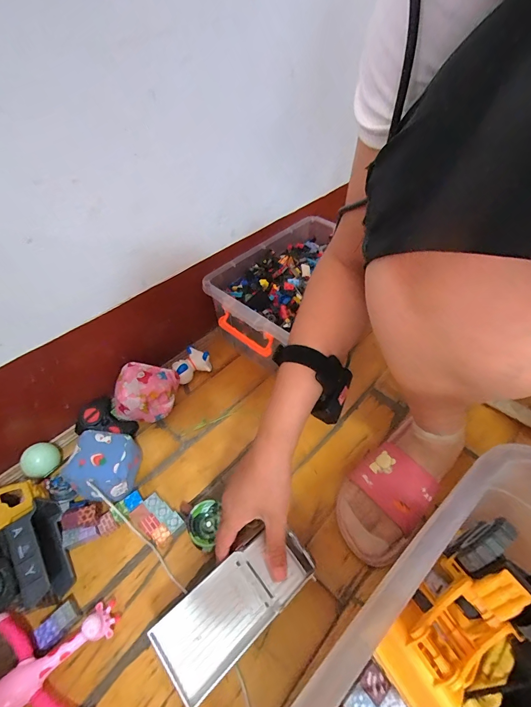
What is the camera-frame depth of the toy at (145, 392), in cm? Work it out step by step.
Opposite edges: (113, 392), (177, 392)
Real size parallel to the image plane ≈ 10.6 cm
Size in pixels = 177 - 113 = 64 px
Focal length ≈ 340 px
Depth = focal length · real size / size in pixels = 340 · 10.6 / 64 = 56.3 cm
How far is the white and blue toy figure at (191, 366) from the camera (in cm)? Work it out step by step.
Opposite edges: (174, 372), (209, 354)
Real size parallel to the image plane ≈ 7.2 cm
Size in pixels = √((209 - 174)² + (372 - 354)²) = 39 px
Depth = focal length · real size / size in pixels = 340 · 7.2 / 39 = 62.8 cm
